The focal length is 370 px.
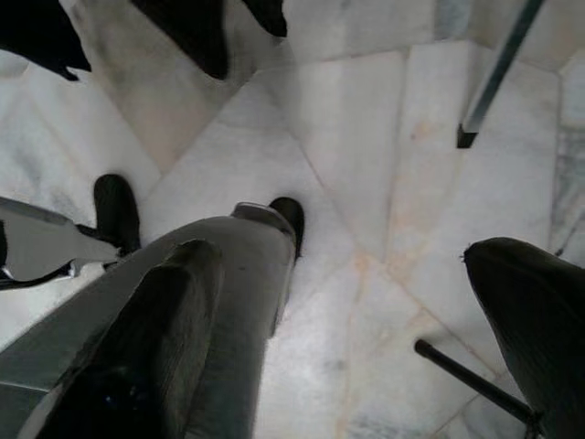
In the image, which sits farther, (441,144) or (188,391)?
(441,144)

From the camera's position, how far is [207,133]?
1.921 feet

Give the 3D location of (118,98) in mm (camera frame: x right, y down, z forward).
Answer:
(-278, -185, 584)

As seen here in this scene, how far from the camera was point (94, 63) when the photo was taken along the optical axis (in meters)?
0.58

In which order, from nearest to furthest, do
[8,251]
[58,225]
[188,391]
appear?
[188,391] < [8,251] < [58,225]

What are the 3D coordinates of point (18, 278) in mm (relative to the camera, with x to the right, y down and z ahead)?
(-302, 70, 403)

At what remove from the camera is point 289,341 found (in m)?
0.63

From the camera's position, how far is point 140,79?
0.58 m

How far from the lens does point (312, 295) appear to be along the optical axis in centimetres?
61.4

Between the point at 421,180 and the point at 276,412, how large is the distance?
1.558 feet

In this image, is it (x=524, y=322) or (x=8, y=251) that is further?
(x=8, y=251)

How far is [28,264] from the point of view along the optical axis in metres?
0.42

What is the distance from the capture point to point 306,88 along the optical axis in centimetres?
56.5

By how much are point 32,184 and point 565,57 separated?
86.1 cm

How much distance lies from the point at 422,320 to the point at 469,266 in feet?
1.86

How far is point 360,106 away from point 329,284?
0.947ft

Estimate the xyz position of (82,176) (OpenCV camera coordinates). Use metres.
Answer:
(-0.350, -0.062, 0.609)

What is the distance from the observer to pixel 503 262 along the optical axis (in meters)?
0.08

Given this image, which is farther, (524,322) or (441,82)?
(441,82)

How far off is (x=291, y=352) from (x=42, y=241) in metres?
0.41

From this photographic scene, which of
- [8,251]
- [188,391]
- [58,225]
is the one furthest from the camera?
[58,225]

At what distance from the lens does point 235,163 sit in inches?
23.28

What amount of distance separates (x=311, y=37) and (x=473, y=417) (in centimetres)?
68.7
